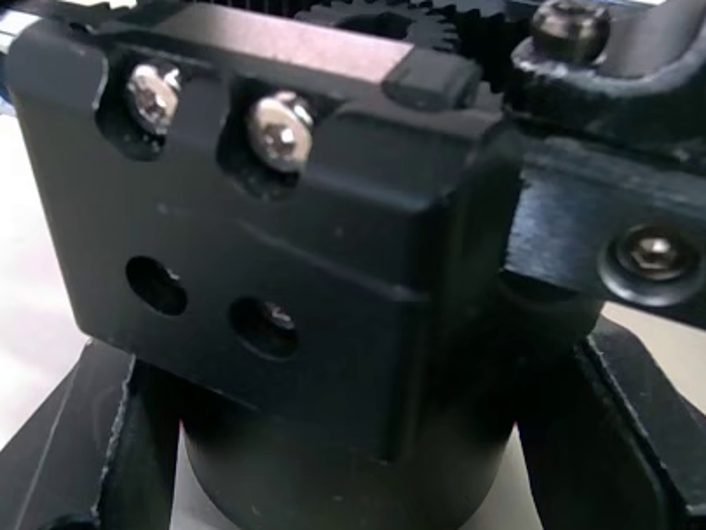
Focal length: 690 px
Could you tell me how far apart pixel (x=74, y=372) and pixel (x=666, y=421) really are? around 2.3 inches
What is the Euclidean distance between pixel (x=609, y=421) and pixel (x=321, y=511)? around 1.3 inches
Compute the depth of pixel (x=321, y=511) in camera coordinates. around 3.0 inches
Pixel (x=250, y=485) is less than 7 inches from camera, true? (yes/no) yes
